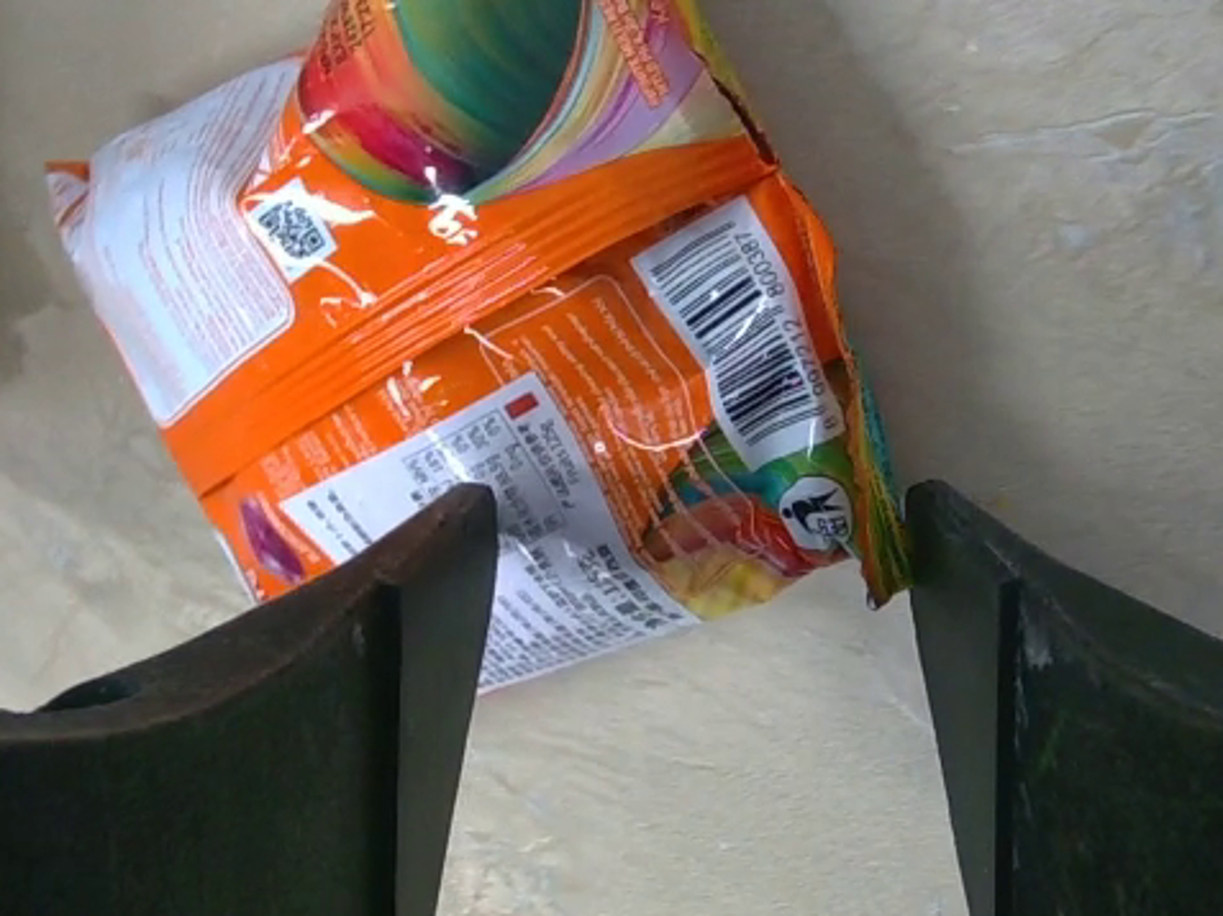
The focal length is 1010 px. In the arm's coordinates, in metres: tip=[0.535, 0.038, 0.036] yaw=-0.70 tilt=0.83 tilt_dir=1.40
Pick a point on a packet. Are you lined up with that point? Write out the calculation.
Packet: at (493, 239)
Where the gripper would land if it went straight down: (699, 500)
Offset right in the picture: about -0.021 m
Offset up in the picture: about 0.039 m
Picture right, in the arm's axes = (cos(yaw), sin(yaw)) = (cos(-0.70), sin(-0.70)) = (0.765, -0.644)
Picture up, in the arm's axes = (-sin(yaw), cos(yaw)) = (0.644, 0.765)
Move = offset right * picture right + offset up * picture up = -0.021 * (0.765, -0.644) + 0.039 * (0.644, 0.765) = (0.009, 0.043) m
Goal = tip + move = (0.535, 0.038) + (0.009, 0.043) = (0.544, 0.081) m
Distance to move = sqrt(0.009^2 + 0.043^2) = 0.044 m
Lined up (within 0.02 m)? 0.044 >= 0.02, so no
